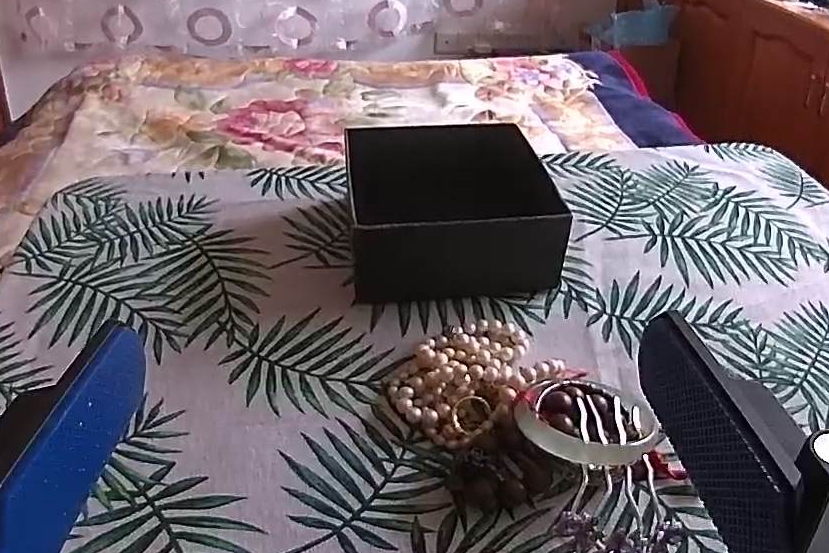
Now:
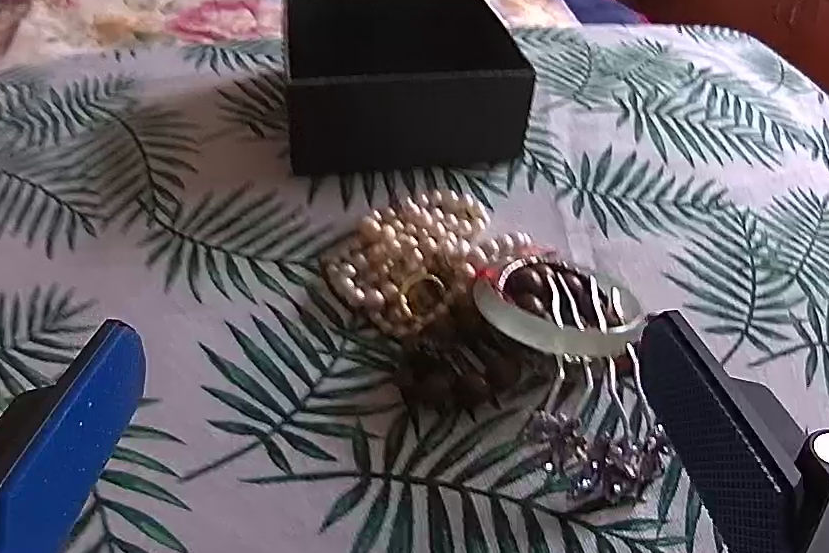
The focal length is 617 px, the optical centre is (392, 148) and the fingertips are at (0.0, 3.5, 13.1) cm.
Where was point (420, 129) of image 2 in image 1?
[469, 264]
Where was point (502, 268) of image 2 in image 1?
[539, 391]
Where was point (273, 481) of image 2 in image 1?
out of view
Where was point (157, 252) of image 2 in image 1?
[238, 370]
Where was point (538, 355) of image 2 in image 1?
[567, 465]
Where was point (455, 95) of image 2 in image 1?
[500, 235]
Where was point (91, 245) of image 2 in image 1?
[176, 361]
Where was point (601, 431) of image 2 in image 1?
[618, 527]
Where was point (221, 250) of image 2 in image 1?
[295, 370]
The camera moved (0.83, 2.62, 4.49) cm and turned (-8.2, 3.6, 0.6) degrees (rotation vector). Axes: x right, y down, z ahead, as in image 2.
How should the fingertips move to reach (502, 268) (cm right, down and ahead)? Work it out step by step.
In image 1: (539, 391)
Lens distortion: too large to triangulate
Depth ≈ 24.4 cm
Right of the camera ≈ 4.5 cm
Down from the camera ≈ 4.9 cm
Offset = (right, down, depth) - fingertips = (4.5, 4.9, 24.4) - (0.0, 3.5, 13.1) = (4.5, 1.4, 11.3) cm
Is that point where the fingertips would close? no
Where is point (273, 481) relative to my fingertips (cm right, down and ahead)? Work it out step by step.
In image 1: out of view, so can't triangulate
Depth ≈ 18.4 cm
Right of the camera ≈ -4.0 cm
Down from the camera ≈ 11.3 cm
Offset = (right, down, depth) - fingertips = (-4.0, 11.3, 18.4) - (0.0, 3.5, 13.1) = (-4.0, 7.8, 5.3) cm
Is that point where the fingertips would close? no
